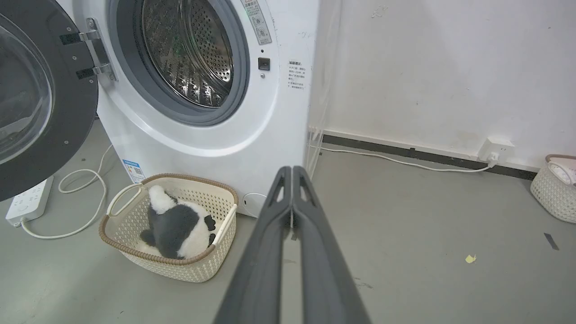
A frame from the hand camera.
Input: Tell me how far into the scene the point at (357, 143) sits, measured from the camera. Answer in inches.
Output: About 40.4 inches.
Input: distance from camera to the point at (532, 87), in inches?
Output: The point at (532, 87) sits about 27.8 inches away.
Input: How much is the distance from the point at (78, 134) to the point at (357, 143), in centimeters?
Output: I'd say 97.4 centimeters.
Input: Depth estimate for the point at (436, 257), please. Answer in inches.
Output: 24.6 inches, roughly.
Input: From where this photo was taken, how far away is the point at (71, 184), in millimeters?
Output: Maybe 825 millimeters.
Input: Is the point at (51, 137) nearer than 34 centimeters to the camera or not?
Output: No
